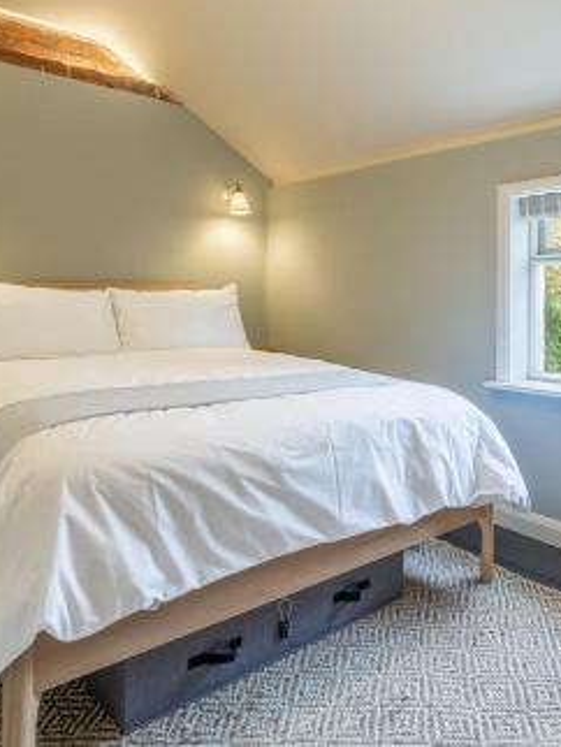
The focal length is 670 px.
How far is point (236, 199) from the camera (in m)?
4.184
